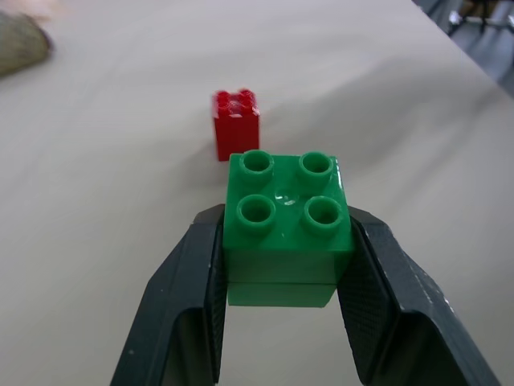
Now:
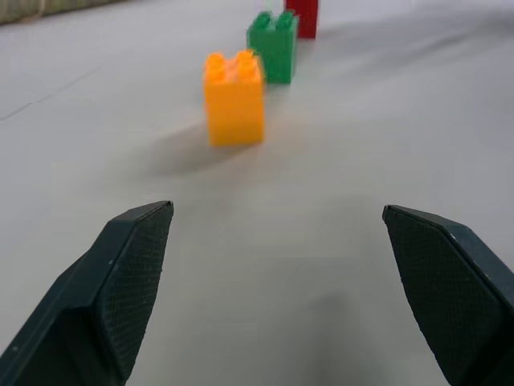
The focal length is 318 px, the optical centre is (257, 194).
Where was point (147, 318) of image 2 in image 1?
on the gripper
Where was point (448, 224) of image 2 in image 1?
on the gripper
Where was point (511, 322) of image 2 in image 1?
on the gripper
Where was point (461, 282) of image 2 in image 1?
on the gripper
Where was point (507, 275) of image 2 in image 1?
on the gripper
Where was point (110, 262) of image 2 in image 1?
on the gripper
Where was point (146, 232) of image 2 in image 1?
on the gripper
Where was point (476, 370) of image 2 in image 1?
on the gripper
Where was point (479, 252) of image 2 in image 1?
on the gripper
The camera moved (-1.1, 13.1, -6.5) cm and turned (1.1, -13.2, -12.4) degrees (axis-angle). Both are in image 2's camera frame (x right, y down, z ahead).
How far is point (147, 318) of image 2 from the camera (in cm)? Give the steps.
Match in image 1: it moves with the camera, so can't triangulate
Depth by eye ≈ 7.7 cm
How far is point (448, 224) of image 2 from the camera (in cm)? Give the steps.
Match in image 1: it moves with the camera, so can't triangulate
Depth by eye ≈ 7.6 cm
